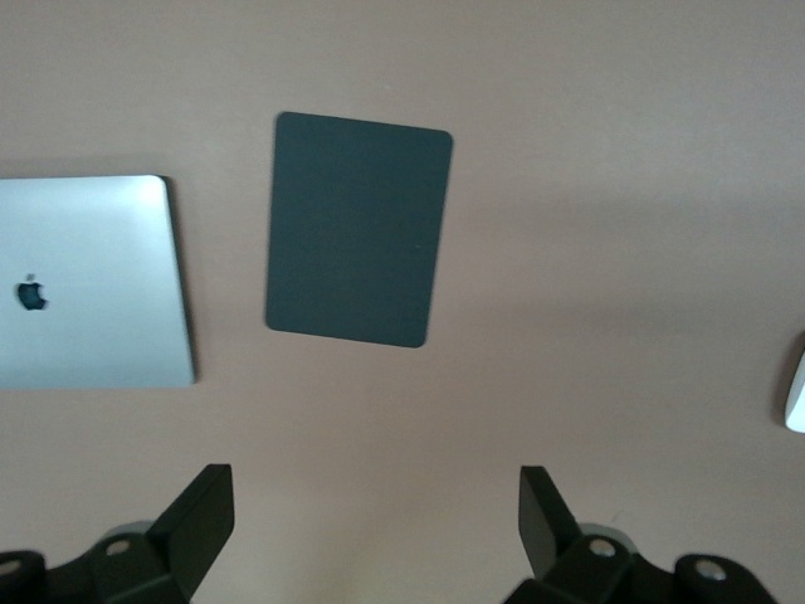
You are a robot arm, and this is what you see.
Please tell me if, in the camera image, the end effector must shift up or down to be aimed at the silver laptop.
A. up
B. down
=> A.
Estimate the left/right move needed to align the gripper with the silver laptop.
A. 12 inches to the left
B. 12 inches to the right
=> A.
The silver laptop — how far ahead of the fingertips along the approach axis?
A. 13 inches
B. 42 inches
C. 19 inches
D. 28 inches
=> A.
